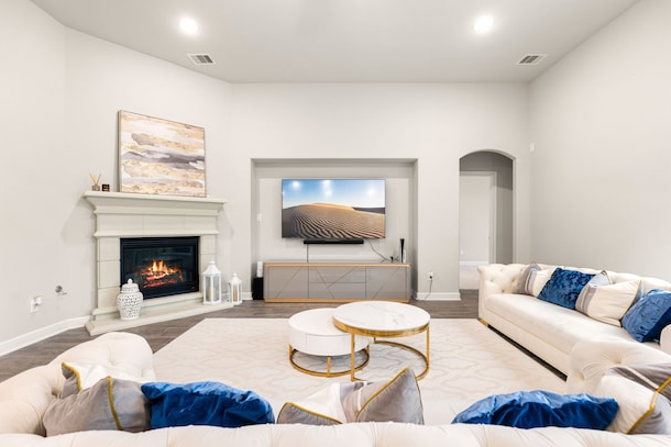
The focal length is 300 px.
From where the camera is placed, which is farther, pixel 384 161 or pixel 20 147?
pixel 384 161

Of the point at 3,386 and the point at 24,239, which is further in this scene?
the point at 24,239

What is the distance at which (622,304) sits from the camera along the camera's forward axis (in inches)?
87.0

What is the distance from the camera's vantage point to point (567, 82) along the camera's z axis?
12.0ft

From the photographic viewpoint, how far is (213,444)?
597 millimetres

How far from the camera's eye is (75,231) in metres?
3.27

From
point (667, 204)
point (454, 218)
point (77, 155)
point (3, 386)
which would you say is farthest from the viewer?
point (454, 218)

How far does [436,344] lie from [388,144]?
285 centimetres

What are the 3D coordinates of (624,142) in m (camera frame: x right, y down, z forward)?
(2.81, -0.79, 2.92)

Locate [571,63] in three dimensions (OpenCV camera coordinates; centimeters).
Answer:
(282, -192, 359)

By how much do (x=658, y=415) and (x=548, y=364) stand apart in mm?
2158

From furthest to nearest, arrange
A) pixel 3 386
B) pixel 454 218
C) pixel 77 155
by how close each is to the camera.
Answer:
pixel 454 218 → pixel 77 155 → pixel 3 386

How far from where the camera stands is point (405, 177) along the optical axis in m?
4.80

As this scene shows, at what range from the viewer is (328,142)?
446 cm

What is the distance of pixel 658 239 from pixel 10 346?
18.9ft

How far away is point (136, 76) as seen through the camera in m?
3.66

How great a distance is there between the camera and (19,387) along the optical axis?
845 millimetres

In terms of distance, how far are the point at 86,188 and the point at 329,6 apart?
3.24 meters

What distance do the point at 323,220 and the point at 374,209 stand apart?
0.80m

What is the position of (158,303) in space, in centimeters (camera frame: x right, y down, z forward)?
(-220, 100, 374)

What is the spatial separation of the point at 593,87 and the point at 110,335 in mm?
4767

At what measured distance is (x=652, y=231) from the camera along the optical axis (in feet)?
8.68

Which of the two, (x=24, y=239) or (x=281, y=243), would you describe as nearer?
(x=24, y=239)
